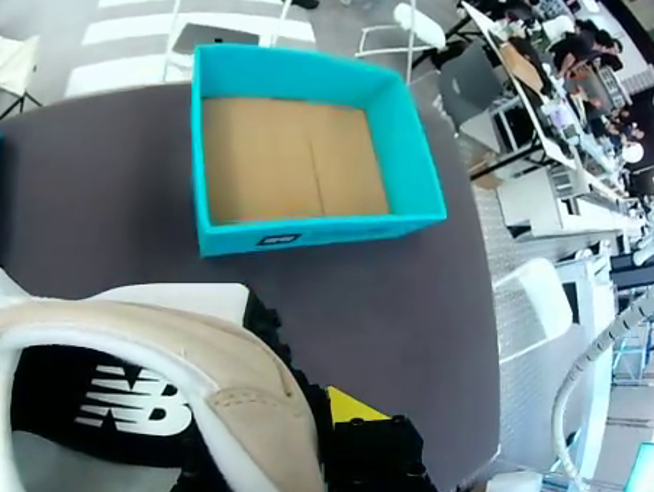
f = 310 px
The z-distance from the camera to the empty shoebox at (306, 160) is 53.9 cm.
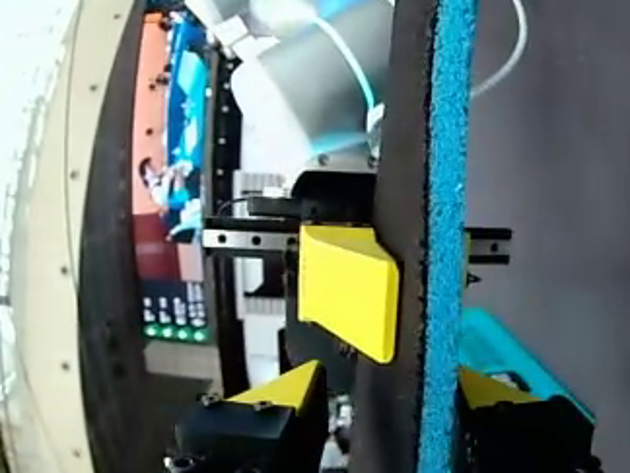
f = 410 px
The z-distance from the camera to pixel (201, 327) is 675.7 cm.
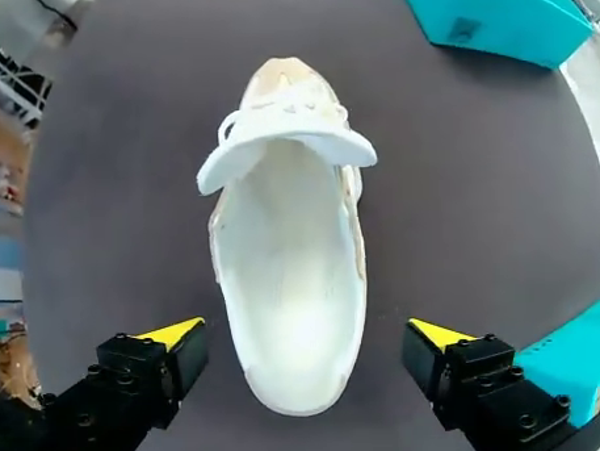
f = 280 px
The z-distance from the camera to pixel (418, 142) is 26.4 cm.
